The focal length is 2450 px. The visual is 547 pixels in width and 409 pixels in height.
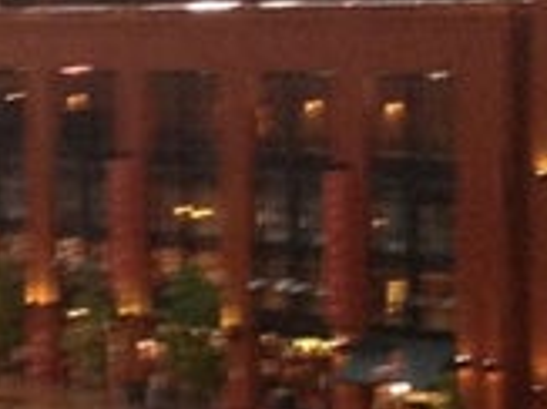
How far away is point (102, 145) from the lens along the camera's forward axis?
65754mm

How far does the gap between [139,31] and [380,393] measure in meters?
13.8

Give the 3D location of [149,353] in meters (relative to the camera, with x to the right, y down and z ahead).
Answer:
(-3.19, 3.84, 62.98)

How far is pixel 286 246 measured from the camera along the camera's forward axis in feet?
192

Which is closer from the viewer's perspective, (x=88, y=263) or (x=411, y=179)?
(x=411, y=179)

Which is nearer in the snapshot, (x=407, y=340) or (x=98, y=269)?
(x=407, y=340)

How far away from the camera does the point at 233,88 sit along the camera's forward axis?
2372 inches

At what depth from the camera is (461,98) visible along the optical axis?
175ft

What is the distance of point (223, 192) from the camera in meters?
60.4

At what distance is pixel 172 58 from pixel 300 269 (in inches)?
306

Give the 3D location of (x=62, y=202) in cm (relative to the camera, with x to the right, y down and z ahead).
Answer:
(-576, -5, 6672)

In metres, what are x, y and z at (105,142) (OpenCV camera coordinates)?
(-4.51, -1.67, 65.76)

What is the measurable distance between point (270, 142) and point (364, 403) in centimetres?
751

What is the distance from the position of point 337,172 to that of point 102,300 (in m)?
10.7

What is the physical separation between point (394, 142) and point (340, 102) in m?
1.88

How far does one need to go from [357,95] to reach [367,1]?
18.3 feet

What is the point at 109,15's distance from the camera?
213ft

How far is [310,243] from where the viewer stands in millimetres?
57939

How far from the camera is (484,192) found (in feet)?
172

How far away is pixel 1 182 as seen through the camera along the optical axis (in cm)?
6928
